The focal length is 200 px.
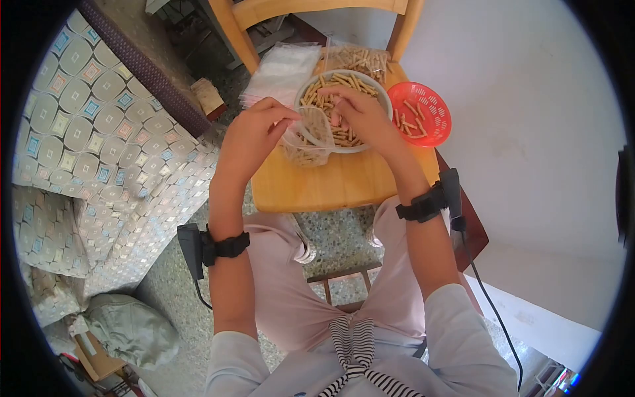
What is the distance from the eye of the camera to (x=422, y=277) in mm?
273

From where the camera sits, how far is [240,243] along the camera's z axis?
0.255 m

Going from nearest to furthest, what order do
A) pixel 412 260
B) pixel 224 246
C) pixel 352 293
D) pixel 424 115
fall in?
pixel 224 246
pixel 412 260
pixel 424 115
pixel 352 293

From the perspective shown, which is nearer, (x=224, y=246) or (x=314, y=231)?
(x=224, y=246)

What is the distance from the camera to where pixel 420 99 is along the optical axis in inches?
16.38

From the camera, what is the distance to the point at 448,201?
0.251 metres

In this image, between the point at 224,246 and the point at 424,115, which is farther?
the point at 424,115

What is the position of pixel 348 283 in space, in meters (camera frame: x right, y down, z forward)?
(0.111, 0.375, 0.827)

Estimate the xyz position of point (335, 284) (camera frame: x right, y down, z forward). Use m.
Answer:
(0.056, 0.379, 0.825)

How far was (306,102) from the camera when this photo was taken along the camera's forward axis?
379 mm

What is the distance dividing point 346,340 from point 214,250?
28.3cm

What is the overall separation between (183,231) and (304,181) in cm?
27.0

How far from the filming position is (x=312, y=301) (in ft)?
1.251

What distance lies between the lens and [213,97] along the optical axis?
0.429 meters

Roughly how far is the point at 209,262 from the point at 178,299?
42.61 inches

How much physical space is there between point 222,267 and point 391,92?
1.526 ft

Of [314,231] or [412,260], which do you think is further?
[314,231]

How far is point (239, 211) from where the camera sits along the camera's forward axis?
258 mm

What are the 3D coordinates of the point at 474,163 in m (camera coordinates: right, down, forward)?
(0.626, -0.140, 0.660)

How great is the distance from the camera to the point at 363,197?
41.7 centimetres

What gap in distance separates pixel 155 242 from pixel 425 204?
1055 millimetres

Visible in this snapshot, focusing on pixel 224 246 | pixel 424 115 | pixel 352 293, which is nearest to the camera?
pixel 224 246

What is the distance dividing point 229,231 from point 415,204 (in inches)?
9.71
